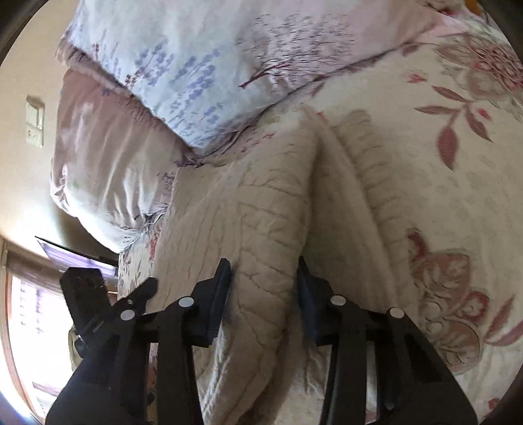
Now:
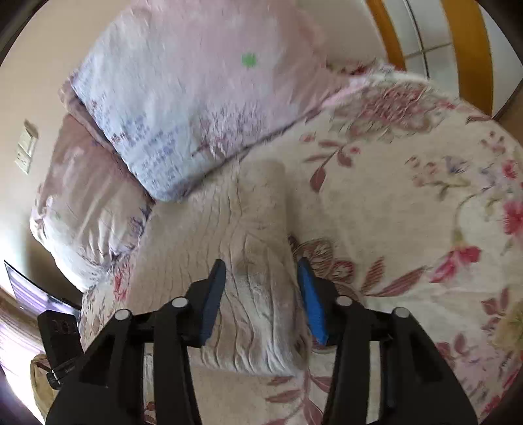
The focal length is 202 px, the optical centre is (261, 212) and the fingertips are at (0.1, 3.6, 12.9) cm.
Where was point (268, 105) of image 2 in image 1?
[357, 21]
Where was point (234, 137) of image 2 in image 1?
[305, 62]
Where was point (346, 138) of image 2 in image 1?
[468, 92]
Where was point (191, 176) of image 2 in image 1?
[241, 115]
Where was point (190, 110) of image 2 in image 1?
[235, 23]
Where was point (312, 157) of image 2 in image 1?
[430, 106]
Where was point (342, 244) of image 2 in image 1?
[482, 265]
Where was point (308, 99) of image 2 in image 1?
[406, 25]
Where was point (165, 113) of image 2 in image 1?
[197, 32]
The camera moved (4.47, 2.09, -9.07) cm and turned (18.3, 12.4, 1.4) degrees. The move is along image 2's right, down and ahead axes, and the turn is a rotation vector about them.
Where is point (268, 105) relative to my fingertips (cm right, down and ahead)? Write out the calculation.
In image 1: (357, 21)
Lens distortion: too large to triangulate
Depth ≈ 26.5 cm
Right of the camera ≈ 1.0 cm
Down from the camera ≈ -15.7 cm
Offset = (right, down, depth) − fingertips = (1.0, -15.7, 26.5) − (0.1, 3.6, 12.9) = (0.9, -19.3, 13.6) cm
Is that point where the fingertips would close? no
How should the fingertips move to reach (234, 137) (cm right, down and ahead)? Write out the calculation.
In image 1: (305, 62)
Lens distortion: too large to triangulate
Depth ≈ 29.9 cm
Right of the camera ≈ -4.2 cm
Down from the camera ≈ -11.7 cm
Offset = (right, down, depth) − fingertips = (-4.2, -11.7, 29.9) − (0.1, 3.6, 12.9) = (-4.3, -15.3, 17.0) cm
Is that point where the fingertips would close? no
